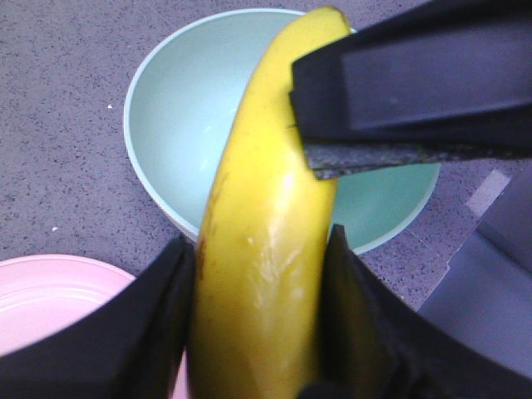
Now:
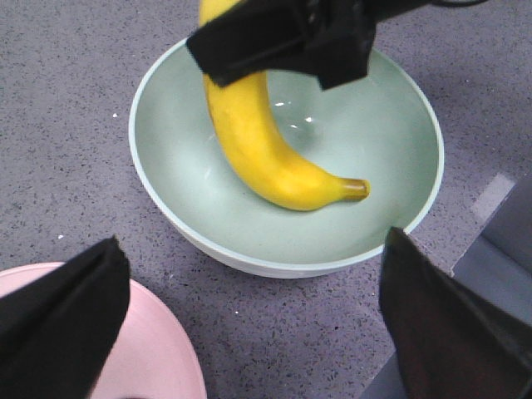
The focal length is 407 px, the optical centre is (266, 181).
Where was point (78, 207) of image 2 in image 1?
[72, 199]
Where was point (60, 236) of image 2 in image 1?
[54, 228]
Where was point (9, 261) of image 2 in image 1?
[2, 253]
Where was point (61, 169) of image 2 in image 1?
[54, 160]
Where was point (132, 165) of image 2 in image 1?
[127, 158]
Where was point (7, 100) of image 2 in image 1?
[0, 91]
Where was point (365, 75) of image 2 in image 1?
moved
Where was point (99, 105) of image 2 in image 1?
[93, 97]
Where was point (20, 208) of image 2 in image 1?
[13, 199]
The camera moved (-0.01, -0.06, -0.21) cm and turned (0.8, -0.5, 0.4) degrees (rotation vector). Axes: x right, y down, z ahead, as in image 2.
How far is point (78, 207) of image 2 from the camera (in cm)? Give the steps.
Same point in image 1: (72, 199)
Lens distortion: small
Corrected for the turn = (72, 199) rotated by (-0.8, 0.5, -0.4) degrees = (76, 206)
Disparity in x = 76 - 78 = -2 px, too small to triangulate
Estimated depth ≈ 31.6 cm
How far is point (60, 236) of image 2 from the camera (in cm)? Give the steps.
Same point in image 1: (54, 228)
Lens distortion: small
Corrected for the turn = (54, 228) rotated by (-0.8, 0.5, -0.4) degrees = (58, 235)
Disparity in x = 58 - 60 = -2 px, too small to triangulate
Estimated depth ≈ 30.2 cm
